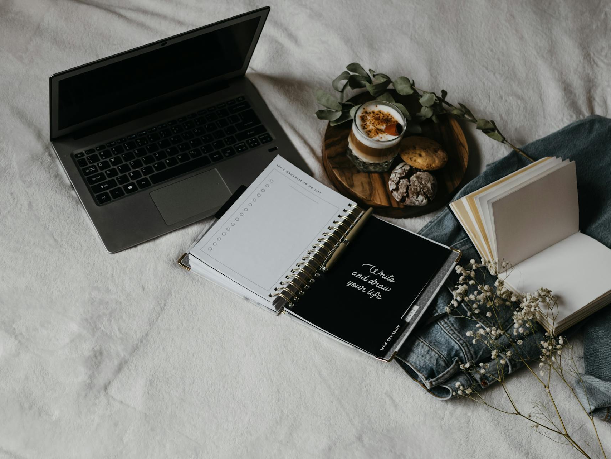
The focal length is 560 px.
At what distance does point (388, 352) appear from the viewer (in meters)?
0.80

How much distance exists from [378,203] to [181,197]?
1.05 feet

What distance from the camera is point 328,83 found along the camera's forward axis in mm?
1051

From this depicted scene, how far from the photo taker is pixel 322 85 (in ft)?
3.44

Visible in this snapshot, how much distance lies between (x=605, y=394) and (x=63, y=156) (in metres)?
0.90

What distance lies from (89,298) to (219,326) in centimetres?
20

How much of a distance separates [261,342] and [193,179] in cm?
29

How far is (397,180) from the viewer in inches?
35.3

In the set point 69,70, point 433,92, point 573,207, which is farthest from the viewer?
point 433,92

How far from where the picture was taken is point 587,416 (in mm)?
826

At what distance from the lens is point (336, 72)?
1061 millimetres

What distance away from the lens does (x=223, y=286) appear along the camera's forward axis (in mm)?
852

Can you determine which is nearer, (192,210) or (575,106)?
(192,210)

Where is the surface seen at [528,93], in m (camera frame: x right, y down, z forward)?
(0.43, -0.26, 1.08)

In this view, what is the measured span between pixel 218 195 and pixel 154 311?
210 mm

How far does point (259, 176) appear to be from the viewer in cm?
91

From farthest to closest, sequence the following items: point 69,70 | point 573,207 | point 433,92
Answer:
point 433,92 > point 573,207 > point 69,70

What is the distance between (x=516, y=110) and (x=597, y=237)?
0.96ft

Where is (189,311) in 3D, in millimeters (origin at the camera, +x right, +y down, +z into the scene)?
(-175, 123, 835)

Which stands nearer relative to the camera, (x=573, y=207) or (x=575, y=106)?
(x=573, y=207)

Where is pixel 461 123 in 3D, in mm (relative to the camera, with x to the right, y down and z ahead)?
(289, -196, 1026)

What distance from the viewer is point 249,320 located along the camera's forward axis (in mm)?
839

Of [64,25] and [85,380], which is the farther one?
[64,25]
